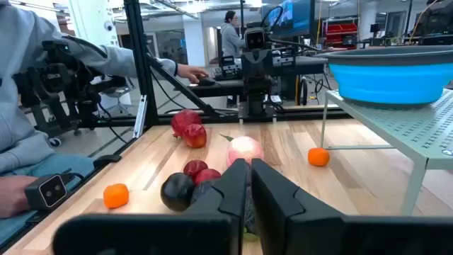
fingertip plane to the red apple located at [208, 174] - 23.4 cm
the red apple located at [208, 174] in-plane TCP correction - 4.2 cm to the left, 14.9 cm down
